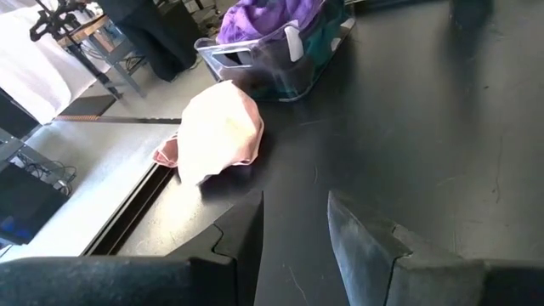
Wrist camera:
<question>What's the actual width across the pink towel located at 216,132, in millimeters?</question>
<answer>Maybe 142 millimeters.</answer>
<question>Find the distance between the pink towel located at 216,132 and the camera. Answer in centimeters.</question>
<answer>Maybe 34.4 centimeters.</answer>
